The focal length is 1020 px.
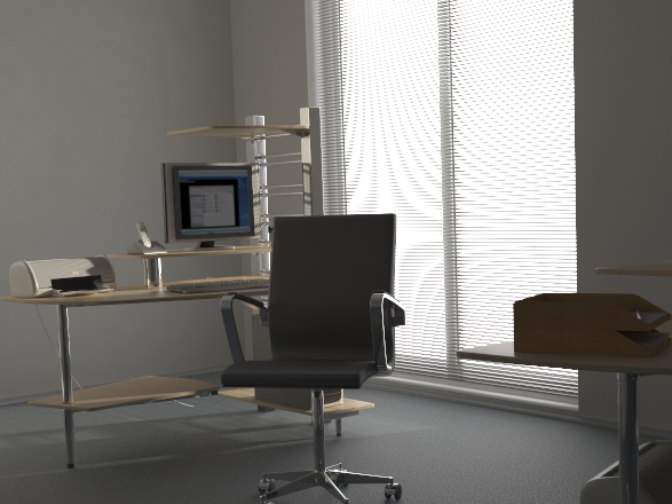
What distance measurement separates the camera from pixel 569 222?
4.92 metres

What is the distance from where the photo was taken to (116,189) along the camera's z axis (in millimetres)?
6370

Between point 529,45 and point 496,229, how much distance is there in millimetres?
981

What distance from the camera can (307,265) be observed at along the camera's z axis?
3883 millimetres

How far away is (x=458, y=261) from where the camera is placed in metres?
5.67

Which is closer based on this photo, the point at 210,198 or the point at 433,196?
the point at 210,198

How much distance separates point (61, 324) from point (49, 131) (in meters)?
2.13

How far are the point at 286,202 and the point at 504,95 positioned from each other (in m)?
1.76

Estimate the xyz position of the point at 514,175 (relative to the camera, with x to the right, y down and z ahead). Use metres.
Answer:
(0.91, -0.39, 5.18)

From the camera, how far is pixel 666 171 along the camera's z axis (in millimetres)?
4441

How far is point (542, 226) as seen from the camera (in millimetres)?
5063

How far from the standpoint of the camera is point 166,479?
4.09 m

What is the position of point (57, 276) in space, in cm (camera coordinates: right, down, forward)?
(-121, 11, 443)

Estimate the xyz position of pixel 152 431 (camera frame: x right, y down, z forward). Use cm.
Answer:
(-91, 89, 501)

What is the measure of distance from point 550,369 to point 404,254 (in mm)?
1176

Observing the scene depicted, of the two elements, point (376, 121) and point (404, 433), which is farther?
point (376, 121)

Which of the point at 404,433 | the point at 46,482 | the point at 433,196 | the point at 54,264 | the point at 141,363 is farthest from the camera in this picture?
the point at 141,363

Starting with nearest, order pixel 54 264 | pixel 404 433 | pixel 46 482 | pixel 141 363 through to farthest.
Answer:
1. pixel 46 482
2. pixel 54 264
3. pixel 404 433
4. pixel 141 363

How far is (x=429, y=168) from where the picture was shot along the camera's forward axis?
5649mm

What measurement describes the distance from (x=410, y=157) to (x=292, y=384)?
9.21 feet

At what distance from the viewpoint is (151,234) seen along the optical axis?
6.53m

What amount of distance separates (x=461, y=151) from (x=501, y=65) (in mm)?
512
